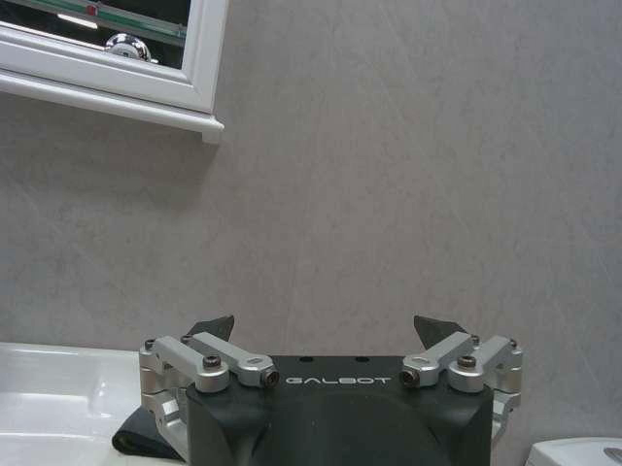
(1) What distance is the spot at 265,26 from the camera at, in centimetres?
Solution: Approximately 62.4 cm.
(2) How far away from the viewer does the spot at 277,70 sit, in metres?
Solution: Approximately 0.637 m.
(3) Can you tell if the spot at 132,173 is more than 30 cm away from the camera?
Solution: Yes.
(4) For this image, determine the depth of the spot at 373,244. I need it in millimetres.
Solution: Approximately 704 mm.
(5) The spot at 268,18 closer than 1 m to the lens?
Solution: Yes.
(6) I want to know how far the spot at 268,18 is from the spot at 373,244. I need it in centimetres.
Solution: Approximately 43.1 cm.
